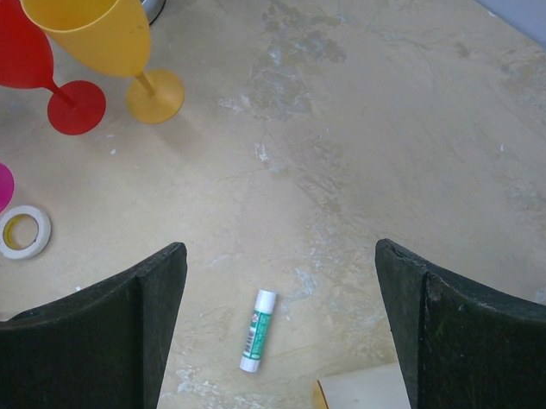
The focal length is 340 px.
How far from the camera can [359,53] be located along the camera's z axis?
43.1 centimetres

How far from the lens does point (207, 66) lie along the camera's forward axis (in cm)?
43.8

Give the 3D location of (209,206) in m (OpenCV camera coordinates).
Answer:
(-0.074, 0.003, 0.397)

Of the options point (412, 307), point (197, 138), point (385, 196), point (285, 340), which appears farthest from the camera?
point (197, 138)

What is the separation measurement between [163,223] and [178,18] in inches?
10.96

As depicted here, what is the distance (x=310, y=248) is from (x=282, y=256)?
0.032 meters

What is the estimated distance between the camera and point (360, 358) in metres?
0.352

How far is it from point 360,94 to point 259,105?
0.417 feet

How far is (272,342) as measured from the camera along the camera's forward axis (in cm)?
36.0

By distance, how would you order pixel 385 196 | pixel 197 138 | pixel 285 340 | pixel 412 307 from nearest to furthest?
pixel 412 307 < pixel 285 340 < pixel 385 196 < pixel 197 138

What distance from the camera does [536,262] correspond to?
36.3 centimetres

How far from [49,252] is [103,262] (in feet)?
0.222

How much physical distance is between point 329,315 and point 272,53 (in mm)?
329

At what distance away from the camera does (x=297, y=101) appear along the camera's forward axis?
1.379ft

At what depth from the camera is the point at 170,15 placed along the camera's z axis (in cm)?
45.7

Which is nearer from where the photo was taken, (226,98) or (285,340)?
(285,340)

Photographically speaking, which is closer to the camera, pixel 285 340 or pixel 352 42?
pixel 285 340

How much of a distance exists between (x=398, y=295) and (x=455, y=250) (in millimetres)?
300

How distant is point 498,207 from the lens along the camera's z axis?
37.9cm

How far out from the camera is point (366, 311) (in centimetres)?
36.2

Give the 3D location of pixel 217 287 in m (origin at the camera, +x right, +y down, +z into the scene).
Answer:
(-0.061, 0.092, 0.376)

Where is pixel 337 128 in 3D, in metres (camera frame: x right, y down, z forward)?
(0.078, -0.091, 0.410)

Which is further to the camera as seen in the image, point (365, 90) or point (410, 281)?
point (365, 90)
